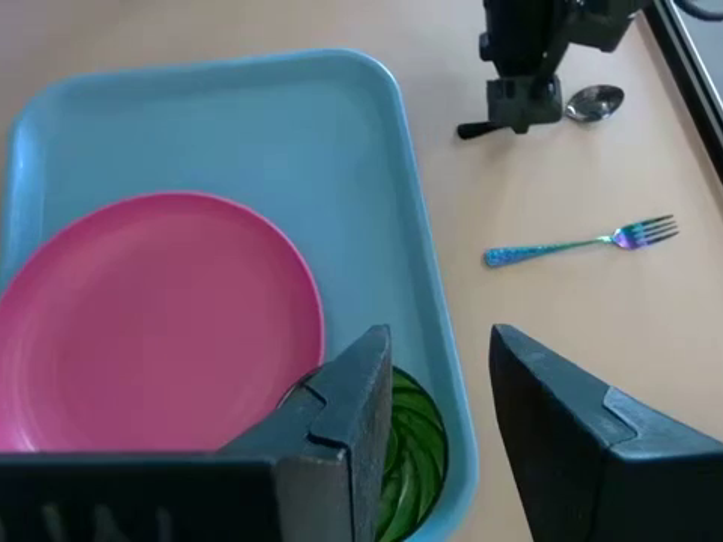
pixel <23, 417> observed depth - 15 in
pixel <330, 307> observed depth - 16 in
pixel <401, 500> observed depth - 14 in
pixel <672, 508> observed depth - 2 in
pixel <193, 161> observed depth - 19 in
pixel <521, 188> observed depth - 18 in
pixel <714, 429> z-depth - 15 in
